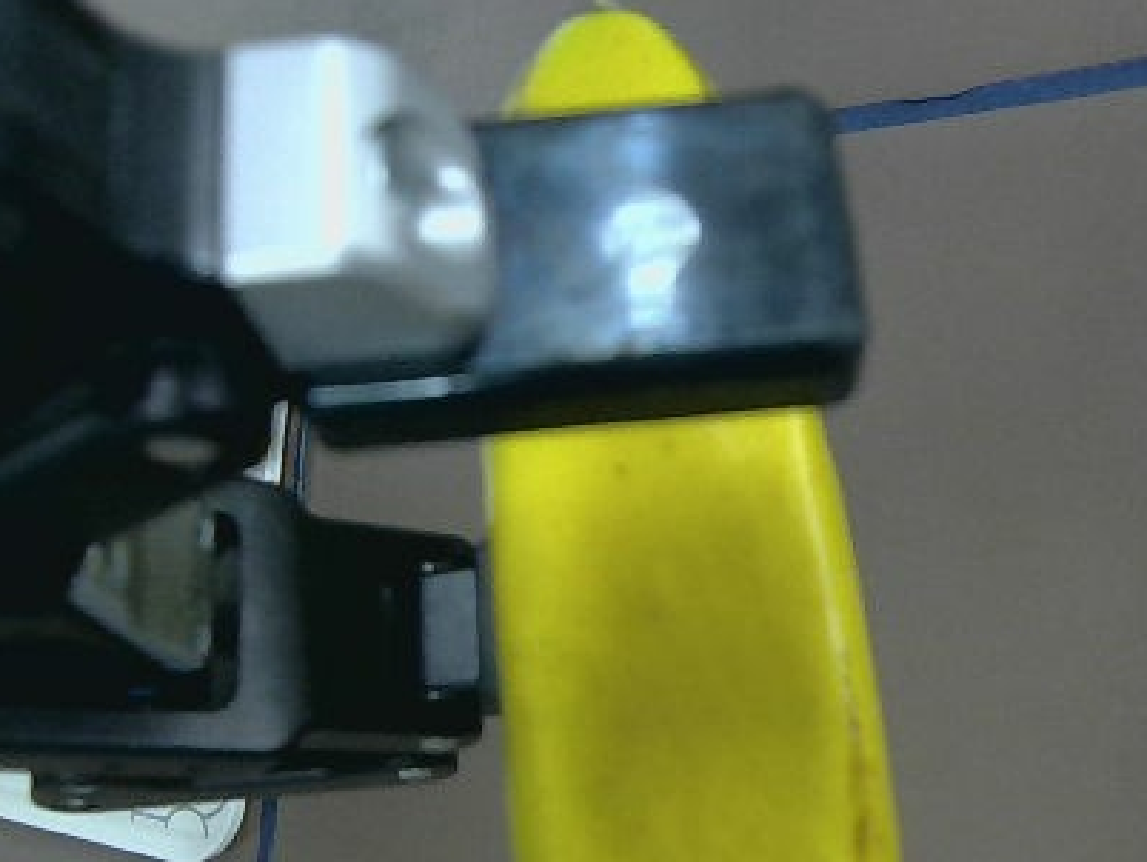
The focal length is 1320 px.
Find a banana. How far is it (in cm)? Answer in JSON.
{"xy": [703, 814], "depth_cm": 12.9}
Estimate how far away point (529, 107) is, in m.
0.139
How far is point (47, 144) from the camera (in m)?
0.083
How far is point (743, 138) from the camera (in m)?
0.097
